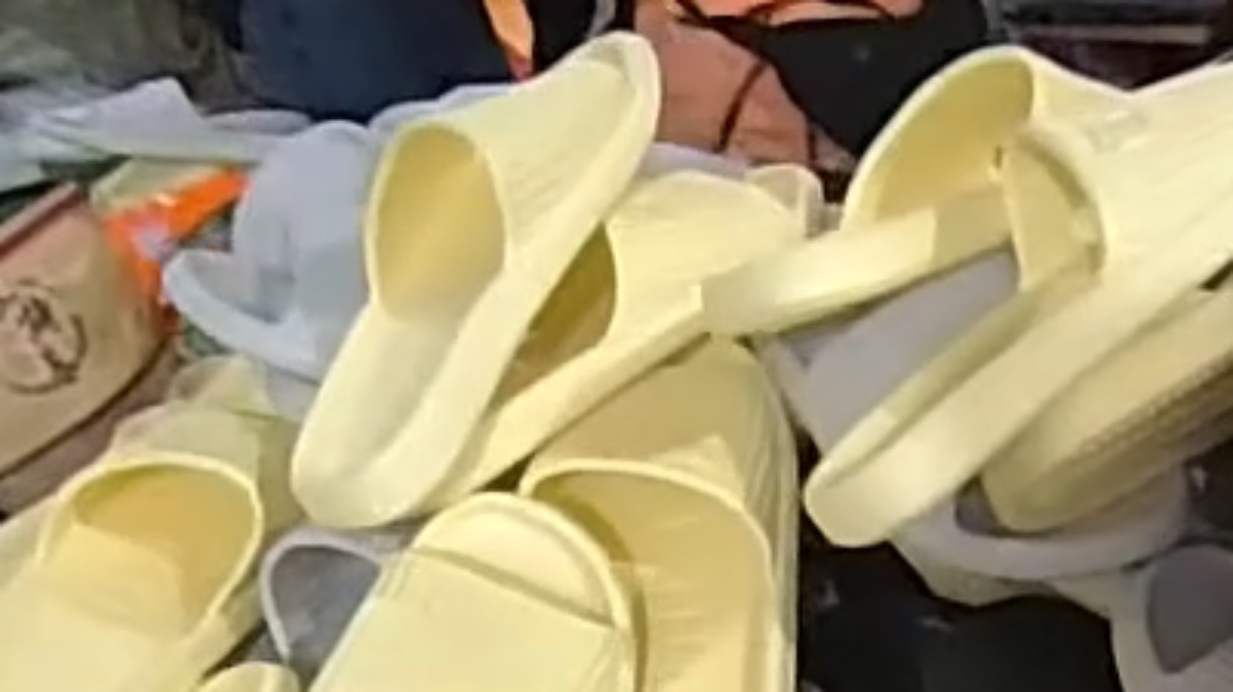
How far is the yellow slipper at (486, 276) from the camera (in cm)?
71.1
